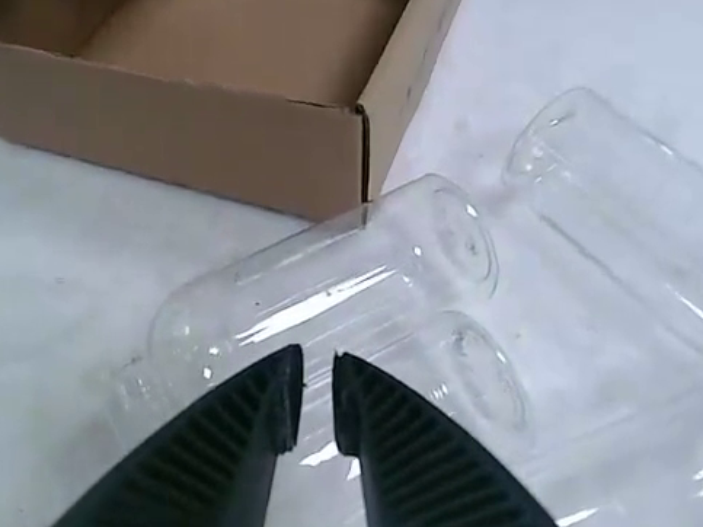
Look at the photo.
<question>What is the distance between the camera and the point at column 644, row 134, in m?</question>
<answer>It's roughly 0.268 metres from the lens.</answer>
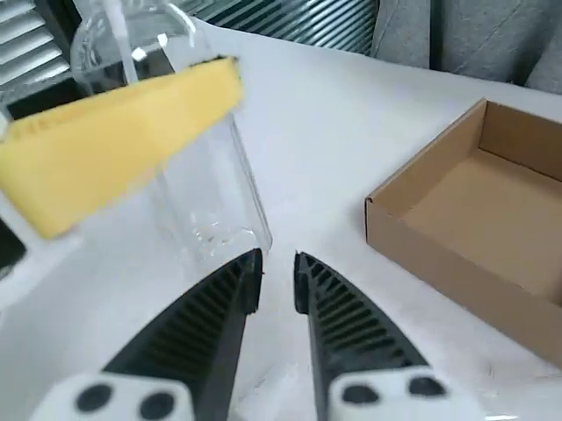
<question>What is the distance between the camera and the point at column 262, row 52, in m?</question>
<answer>It's roughly 0.582 metres from the lens.</answer>
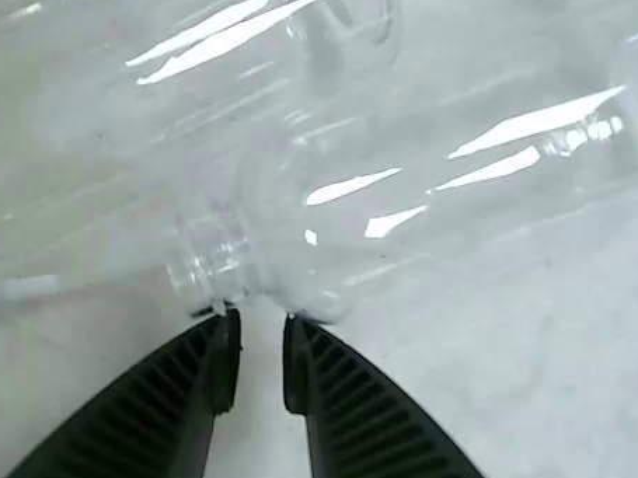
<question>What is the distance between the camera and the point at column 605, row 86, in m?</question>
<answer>It's roughly 0.158 metres from the lens.</answer>
